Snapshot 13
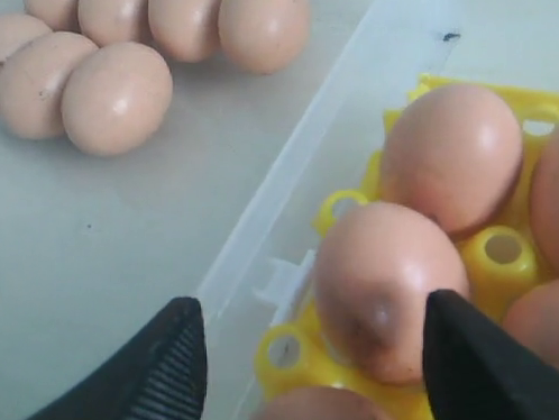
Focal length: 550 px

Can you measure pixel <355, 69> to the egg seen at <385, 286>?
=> Straight line: 17 cm.
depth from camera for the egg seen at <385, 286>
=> Roughly 14 cm.
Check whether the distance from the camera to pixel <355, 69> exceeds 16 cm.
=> yep
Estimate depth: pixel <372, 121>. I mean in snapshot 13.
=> It's roughly 25 cm from the lens.
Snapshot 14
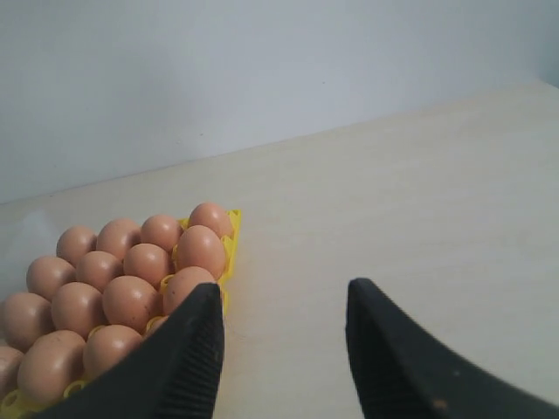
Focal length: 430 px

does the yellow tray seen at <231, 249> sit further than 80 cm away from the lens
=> nope
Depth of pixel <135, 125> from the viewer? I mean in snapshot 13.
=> I'd estimate 24 cm.
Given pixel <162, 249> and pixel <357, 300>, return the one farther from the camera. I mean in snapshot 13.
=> Looks like pixel <162, 249>.
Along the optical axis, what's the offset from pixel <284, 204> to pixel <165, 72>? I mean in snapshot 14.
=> That's about 10 cm.
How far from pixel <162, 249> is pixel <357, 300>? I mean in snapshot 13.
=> Approximately 13 cm.
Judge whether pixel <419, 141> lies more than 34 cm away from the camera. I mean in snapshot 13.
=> nope
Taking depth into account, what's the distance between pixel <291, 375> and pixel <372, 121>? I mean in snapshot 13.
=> Best guess: 14 cm.
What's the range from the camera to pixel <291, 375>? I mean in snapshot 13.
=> The camera is 15 cm from pixel <291, 375>.
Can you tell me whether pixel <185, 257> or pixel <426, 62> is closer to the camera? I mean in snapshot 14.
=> That would be pixel <185, 257>.
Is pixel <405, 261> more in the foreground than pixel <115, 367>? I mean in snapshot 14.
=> nope
